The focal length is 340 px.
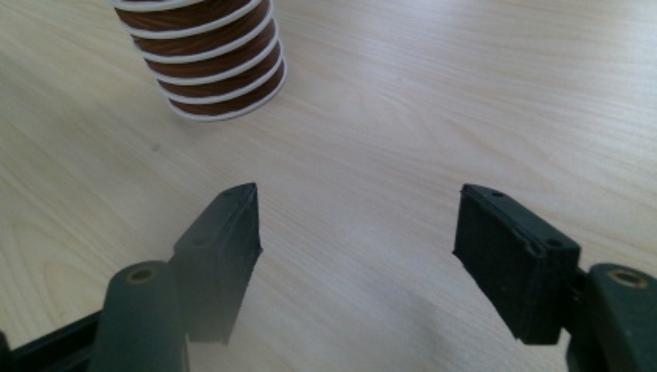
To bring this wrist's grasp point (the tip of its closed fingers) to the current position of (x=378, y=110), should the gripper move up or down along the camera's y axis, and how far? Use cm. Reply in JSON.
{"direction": "up", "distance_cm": 5.2}

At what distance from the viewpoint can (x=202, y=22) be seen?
0.167m

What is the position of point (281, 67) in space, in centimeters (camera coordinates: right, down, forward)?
(-3.2, -8.0, 22.7)

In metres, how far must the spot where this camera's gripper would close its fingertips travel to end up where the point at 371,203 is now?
0.057

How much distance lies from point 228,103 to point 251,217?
13.3cm

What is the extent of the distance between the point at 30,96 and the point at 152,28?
0.542ft

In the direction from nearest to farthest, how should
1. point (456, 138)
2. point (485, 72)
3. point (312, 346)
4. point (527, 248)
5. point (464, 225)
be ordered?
1. point (527, 248)
2. point (464, 225)
3. point (312, 346)
4. point (456, 138)
5. point (485, 72)

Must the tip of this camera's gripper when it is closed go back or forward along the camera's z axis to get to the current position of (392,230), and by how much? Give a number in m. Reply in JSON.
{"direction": "forward", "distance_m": 0.046}

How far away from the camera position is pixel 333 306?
14.1 centimetres

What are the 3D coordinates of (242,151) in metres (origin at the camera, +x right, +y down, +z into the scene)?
(-0.050, -0.020, 0.199)

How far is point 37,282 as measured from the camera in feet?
0.527

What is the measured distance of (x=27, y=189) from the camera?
0.651ft

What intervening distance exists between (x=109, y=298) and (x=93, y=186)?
169 mm

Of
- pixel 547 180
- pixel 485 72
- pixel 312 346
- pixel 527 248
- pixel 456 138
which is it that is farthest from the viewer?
pixel 485 72

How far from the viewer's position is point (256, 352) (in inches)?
5.23

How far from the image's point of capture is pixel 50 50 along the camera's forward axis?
0.971 ft

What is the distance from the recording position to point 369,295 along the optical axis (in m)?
0.142

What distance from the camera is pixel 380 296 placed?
5.55 inches

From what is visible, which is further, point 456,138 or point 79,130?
point 79,130

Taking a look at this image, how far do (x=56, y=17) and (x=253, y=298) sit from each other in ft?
1.224

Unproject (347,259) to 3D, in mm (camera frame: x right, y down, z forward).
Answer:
(9, 33, 152)

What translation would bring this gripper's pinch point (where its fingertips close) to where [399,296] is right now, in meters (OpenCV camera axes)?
(0.021, 0.040, 0.028)

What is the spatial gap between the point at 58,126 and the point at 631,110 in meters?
0.358

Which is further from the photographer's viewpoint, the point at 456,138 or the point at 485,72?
the point at 485,72

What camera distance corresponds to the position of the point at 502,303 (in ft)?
0.269

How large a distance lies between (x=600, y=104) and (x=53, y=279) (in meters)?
0.304
